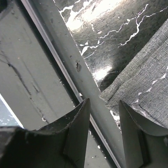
Give me the side offset to the metal rail at <54, 51>, measured from the fingertips. No need to be exact. Reply in plain English. 60 mm left, approximately.
How far is it, along the gripper's heading, from the fingertips to the metal rail at <54, 51>? No need to be exact. Reply in plain English. That'd be 61 mm.
